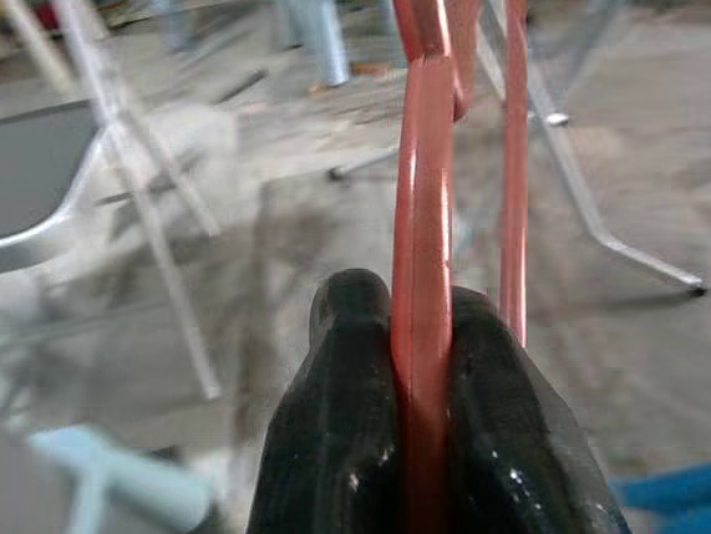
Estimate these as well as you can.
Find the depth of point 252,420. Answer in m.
About 0.867 meters from the camera.

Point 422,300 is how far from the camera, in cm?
It's 6.8 centimeters away.

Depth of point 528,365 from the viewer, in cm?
It's 6.4 centimeters away.

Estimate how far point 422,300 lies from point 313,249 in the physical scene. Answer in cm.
roughly 102.3 centimeters

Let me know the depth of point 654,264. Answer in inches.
Estimated at 33.2 inches.

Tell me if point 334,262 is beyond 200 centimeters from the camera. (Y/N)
N

